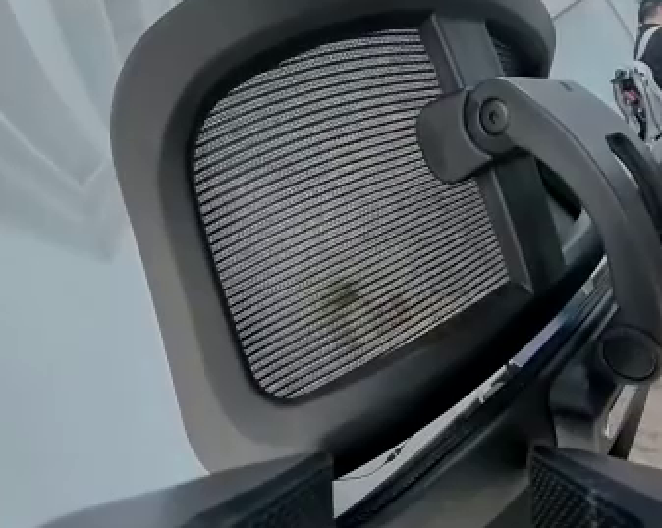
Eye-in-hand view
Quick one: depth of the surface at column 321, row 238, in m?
0.104 m.
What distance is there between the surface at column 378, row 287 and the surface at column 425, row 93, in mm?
79 mm.
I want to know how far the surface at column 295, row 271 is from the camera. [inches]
4.1 in.
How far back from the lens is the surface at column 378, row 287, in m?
0.102 m.
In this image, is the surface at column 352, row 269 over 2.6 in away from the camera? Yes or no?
Yes.
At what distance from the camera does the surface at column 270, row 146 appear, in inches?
4.2 in.
